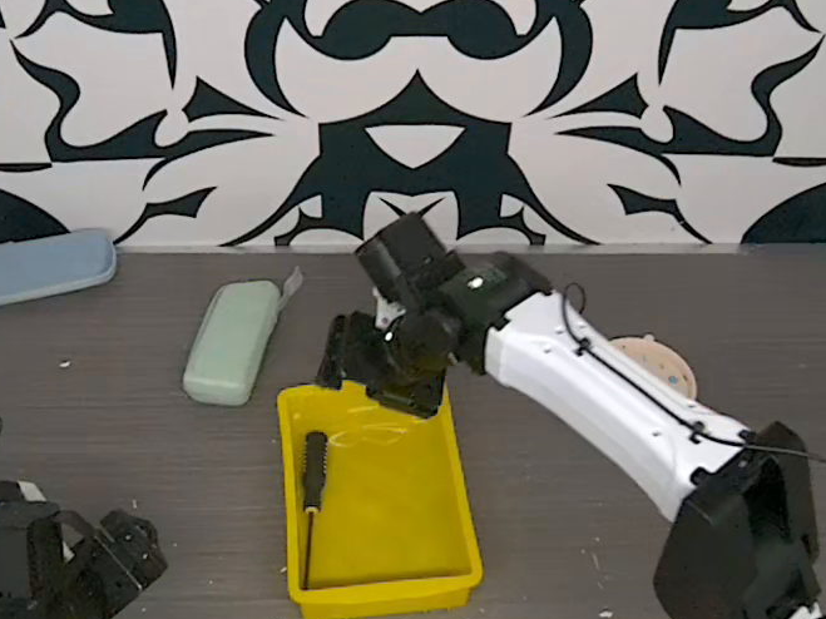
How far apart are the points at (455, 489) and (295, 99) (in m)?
0.497
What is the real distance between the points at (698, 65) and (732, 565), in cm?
70.9
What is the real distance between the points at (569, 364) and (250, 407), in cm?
52.5
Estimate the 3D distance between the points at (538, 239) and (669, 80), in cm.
27.0
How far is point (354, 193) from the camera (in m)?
1.218
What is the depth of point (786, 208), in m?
1.237
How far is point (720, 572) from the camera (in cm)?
56.2
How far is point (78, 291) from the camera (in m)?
1.183
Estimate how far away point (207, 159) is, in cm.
117.5
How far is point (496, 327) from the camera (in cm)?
66.1
